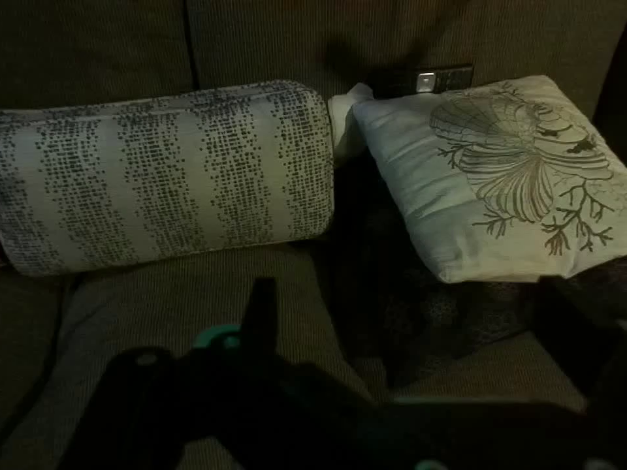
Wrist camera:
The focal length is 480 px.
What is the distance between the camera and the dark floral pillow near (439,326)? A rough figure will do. 0.76 m
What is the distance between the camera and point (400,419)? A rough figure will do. 0.08 m
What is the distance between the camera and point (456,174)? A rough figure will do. 0.74 m
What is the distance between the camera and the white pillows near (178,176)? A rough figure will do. 0.76 m
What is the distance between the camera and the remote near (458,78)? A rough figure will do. 0.92 m
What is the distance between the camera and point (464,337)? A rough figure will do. 0.76 m
